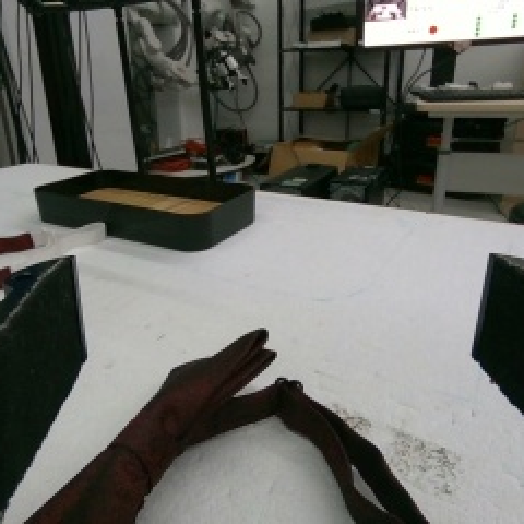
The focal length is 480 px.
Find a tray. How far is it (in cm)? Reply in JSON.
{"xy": [175, 215], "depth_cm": 35.6}
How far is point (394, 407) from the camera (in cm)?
19.5
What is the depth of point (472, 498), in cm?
15.4
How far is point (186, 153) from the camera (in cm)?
303.5
